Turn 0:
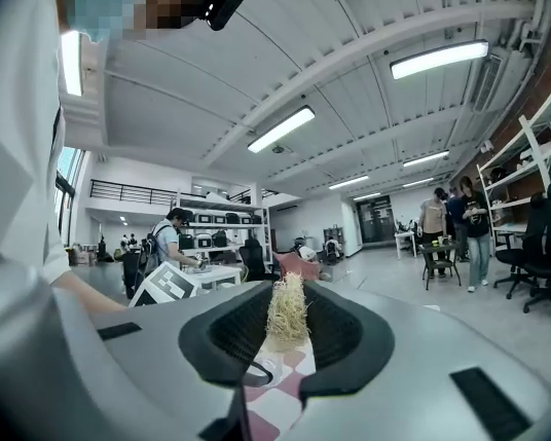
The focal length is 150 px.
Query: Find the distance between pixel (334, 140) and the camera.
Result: Approx. 2.73 m.
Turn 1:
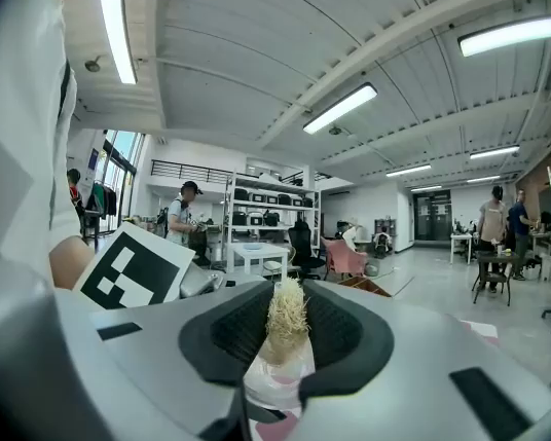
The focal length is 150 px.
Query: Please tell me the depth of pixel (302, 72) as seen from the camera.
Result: Approx. 1.39 m.
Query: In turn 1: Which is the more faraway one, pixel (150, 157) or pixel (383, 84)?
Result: Pixel (150, 157).
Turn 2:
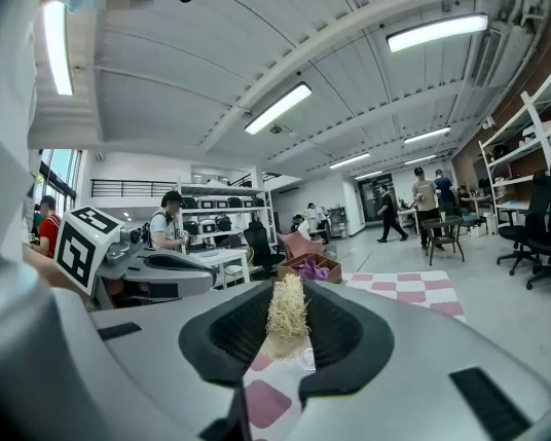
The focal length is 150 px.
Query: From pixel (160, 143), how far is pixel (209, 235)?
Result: Approx. 2.14 m.
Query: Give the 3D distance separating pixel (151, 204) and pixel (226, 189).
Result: Approx. 6.38 m.
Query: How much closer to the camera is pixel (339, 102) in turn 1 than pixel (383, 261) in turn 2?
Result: 1.07 m.
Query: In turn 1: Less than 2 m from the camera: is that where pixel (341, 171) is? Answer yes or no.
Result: No.
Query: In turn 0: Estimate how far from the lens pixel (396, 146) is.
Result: Approx. 2.82 m.
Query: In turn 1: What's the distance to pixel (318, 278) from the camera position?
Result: Approx. 2.84 m.
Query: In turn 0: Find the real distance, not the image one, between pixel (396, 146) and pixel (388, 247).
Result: Approx. 4.11 m.
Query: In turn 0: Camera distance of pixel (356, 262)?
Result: Approx. 4.44 m.
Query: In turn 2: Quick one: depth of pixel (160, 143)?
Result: Approx. 2.55 m.
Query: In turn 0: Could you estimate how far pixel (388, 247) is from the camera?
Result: Approx. 5.28 m.
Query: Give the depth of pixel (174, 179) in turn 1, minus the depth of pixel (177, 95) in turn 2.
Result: 5.66 m.
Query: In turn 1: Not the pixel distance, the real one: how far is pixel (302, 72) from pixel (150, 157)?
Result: Approx. 8.15 m.
